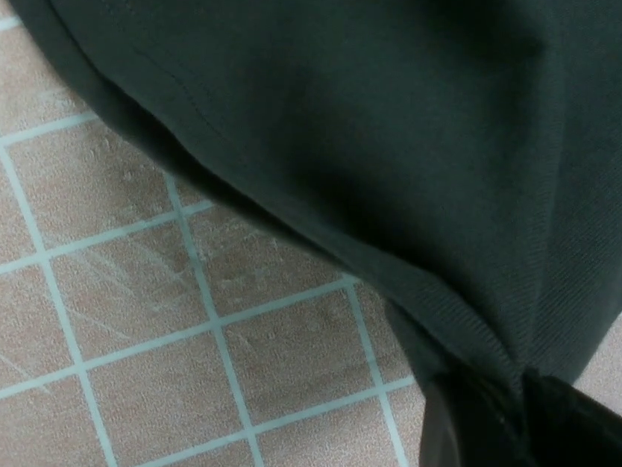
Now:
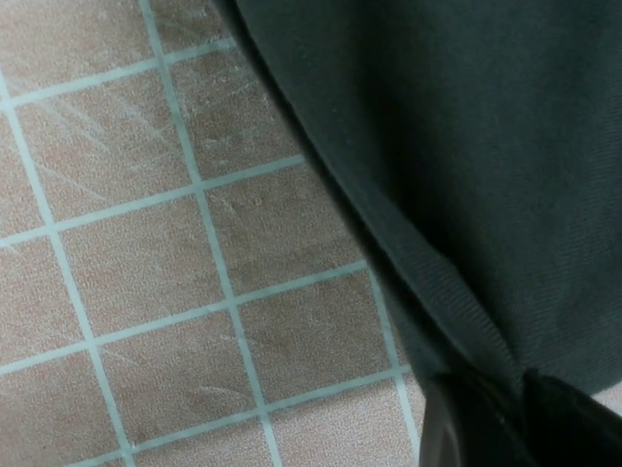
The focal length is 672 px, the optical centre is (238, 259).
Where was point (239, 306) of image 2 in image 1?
[257, 436]
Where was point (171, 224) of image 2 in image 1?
[191, 359]
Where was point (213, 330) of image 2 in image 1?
[233, 461]
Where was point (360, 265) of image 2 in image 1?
[371, 392]
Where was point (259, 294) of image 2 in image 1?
[276, 423]
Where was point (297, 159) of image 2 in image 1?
[306, 293]
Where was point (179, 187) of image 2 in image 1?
[198, 324]
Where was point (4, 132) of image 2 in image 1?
[38, 281]
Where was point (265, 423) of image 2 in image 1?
out of view
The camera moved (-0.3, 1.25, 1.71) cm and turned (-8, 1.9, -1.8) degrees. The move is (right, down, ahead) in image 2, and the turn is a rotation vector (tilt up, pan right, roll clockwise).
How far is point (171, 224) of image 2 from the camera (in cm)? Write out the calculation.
Same point in image 1: (191, 359)
Lens distortion: small
Without the rotation = (191, 359) rotated by (8, -1.9, 1.8) degrees = (168, 263)
Disparity in y = 263 - 224 = 39 px
Pixels from centre = 263 - 259 = 4 px
Depth = (focal length * move down - pixels from centre * move ahead) / disparity = (672 * 1.25 - 4 * 1.71) / 39 = (840 - 6.84) / 39 = 833.16 / 39 = 21.4 cm
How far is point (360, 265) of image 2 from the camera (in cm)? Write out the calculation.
Same point in image 1: (371, 392)
Lens distortion: small
Without the rotation = (371, 392) rotated by (8, -1.9, 1.8) degrees = (343, 300)
Disparity in y = 300 - 265 = 35 px
Pixels from centre = 300 - 259 = 41 px
Depth = (focal length * move down - pixels from centre * move ahead) / disparity = (672 * 1.25 - 41 * 1.71) / 35 = (840 - 70.11) / 35 = 769.89 / 35 = 22.0 cm
